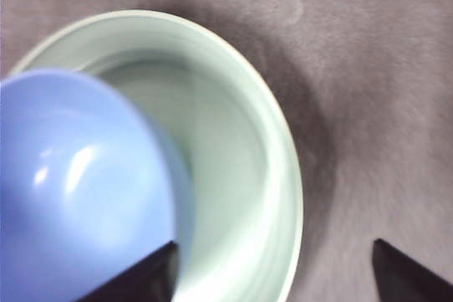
Operator: Which direction, right or left, would a robot push the bowl located at (97, 192) to get it to the plate located at (173, 67)?
(1) left (2) right
Robot: 2
Operator: The plate located at (173, 67) stays where it is. Does the bowl located at (97, 192) need to move up or down in the image to get there?
(1) down (2) up
Robot: 2
